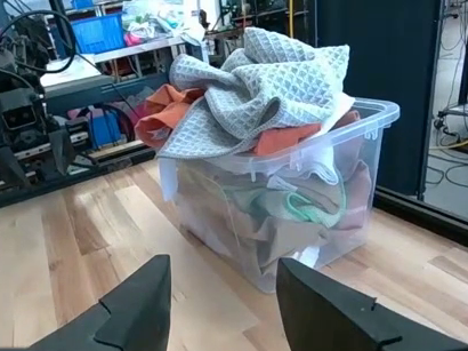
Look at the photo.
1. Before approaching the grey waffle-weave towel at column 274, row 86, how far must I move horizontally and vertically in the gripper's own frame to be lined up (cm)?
6 cm right, 4 cm up
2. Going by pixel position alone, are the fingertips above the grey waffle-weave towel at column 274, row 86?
no
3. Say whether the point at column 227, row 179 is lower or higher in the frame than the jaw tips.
higher
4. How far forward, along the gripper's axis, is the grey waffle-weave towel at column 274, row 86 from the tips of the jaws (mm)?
around 211 mm
